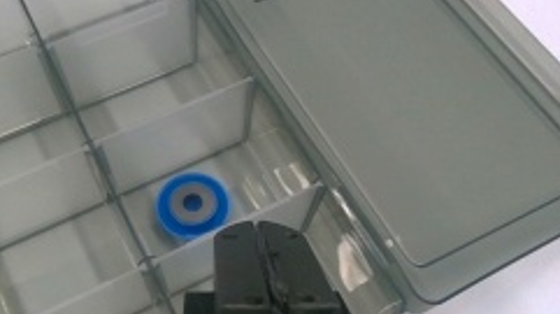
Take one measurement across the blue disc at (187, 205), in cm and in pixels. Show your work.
Physical size ~ 2.9 cm
Opposite edges: (158, 218), (224, 190)
Apparent size = sqrt((224 - 158)**2 + (218 - 190)**2) = 72 px
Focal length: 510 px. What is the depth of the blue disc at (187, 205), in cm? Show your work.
Depth = focal length * physical size / apparent size = 510 * 2.9 / 72 = 20.5 cm
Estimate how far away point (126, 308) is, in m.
0.18
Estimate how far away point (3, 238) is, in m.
0.20
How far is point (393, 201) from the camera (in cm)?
21.2
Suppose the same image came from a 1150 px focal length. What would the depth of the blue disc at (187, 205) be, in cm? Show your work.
Depth = focal length * physical size / apparent size = 1150 * 2.9 / 72 = 46.3 cm
